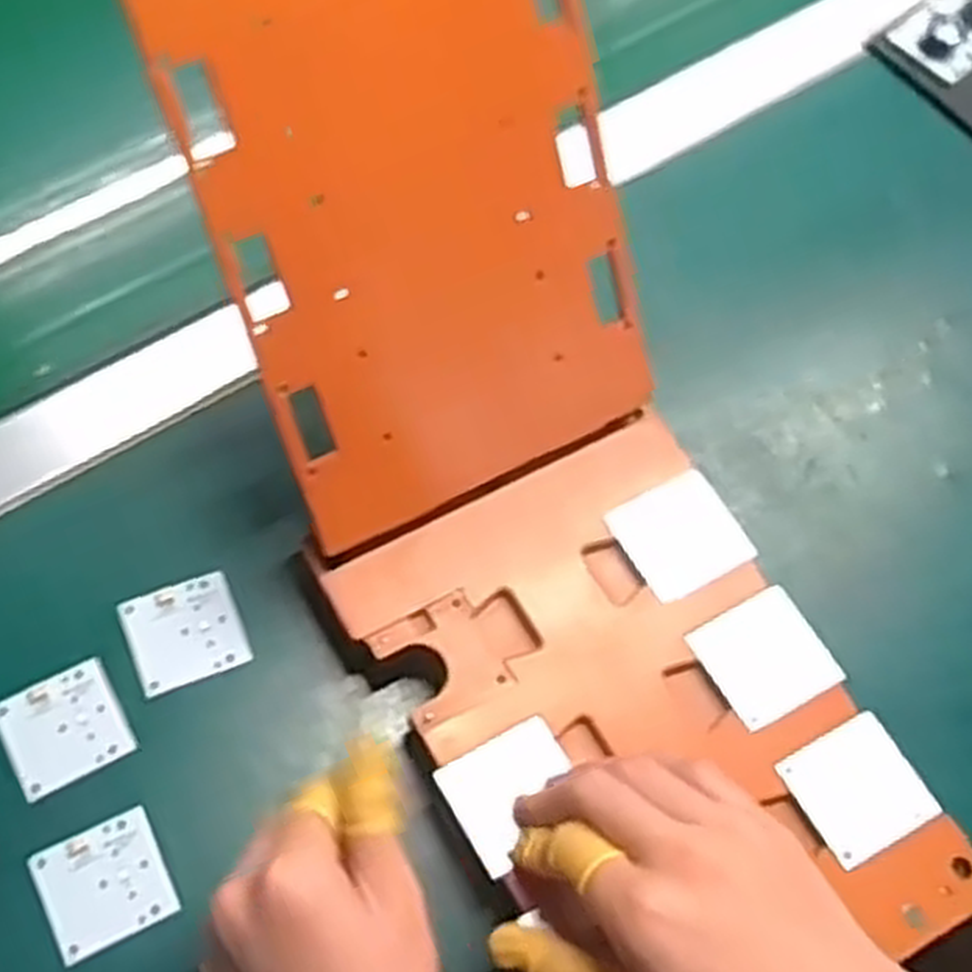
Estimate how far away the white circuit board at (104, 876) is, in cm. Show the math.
Opposite edges: (45, 914), (164, 859)
Actual span ≈ 5.3 cm
Apparent span = √((164 - 45)² + (914 - 859)²) = 131 px
Focal length ≈ 1100 px
Distance from the camera = focal length × actual span / apparent span = 1100 × 5.3 / 131 = 44.5 cm
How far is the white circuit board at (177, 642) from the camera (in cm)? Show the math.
Opposite edges: (129, 653), (239, 614)
Actual span ≈ 5.1 cm
Apparent span = √((239 - 129)² + (653 - 614)²) = 117 px
Distance from the camera = focal length × actual span / apparent span = 1100 × 5.1 / 117 = 47.9 cm
